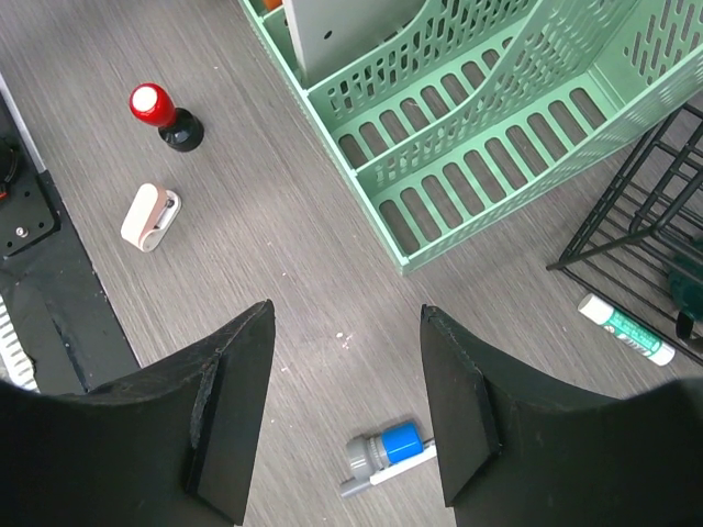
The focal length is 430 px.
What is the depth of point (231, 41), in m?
0.46
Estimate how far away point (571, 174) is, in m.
0.37
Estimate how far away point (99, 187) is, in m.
0.46
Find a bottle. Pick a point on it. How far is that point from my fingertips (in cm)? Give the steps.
Where the fingertips would meet: at (345, 315), depth ≈ 14.9 cm
Bottle: at (594, 307), depth ≈ 37.0 cm
Ahead = object depth − fingertip depth = 37.0 − 14.9 = 22.1 cm
Right of the fingertips ≈ 21.2 cm
Down from the fingertips ≈ 2.1 cm
Total distance = √(ahead² + right² + down²) = √(22.1² + 21.2² + 2.1²) = 30.7 cm
